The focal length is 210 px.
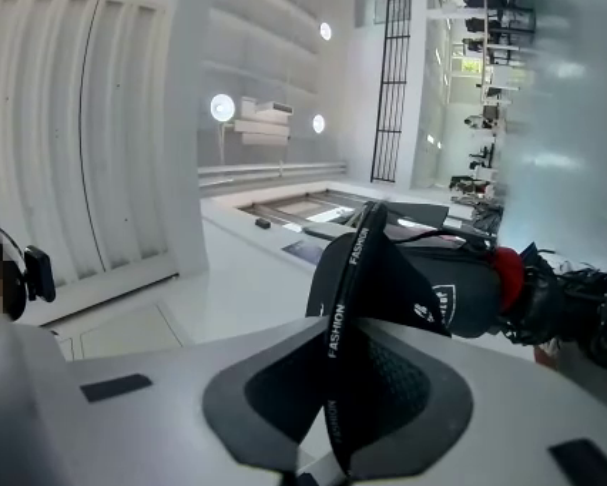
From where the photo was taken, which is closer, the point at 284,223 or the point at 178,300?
the point at 178,300

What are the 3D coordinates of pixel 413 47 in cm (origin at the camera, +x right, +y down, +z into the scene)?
(271.3, -515.2, 381.6)

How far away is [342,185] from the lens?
5.872 meters

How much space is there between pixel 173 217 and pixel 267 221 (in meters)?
1.226

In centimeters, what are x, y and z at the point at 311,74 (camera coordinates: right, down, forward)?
(5.1, -528.1, 565.8)

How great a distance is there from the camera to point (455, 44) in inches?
145.28

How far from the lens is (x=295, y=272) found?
5.640 ft

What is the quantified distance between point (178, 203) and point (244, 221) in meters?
1.310

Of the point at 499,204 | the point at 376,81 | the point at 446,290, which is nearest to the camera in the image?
the point at 446,290

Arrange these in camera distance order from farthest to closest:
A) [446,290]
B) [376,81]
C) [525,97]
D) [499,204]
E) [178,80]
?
[376,81] > [499,204] > [525,97] > [178,80] > [446,290]

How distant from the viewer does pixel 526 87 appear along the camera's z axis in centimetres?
182.6

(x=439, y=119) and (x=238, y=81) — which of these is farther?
(x=439, y=119)

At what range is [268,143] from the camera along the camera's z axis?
4997mm

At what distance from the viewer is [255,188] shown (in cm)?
455.3

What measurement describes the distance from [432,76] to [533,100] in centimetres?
367.5

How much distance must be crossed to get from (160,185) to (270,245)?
1.084m

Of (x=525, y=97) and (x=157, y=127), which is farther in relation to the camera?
(x=525, y=97)

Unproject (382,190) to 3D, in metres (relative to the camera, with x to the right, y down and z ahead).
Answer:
(2.067, -1.385, 5.293)

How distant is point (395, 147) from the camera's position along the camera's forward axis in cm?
543.9

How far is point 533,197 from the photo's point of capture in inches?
64.84

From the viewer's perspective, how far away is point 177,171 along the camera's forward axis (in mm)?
1322

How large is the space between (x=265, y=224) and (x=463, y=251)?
2.185 meters

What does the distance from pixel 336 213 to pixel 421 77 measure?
4.314 m
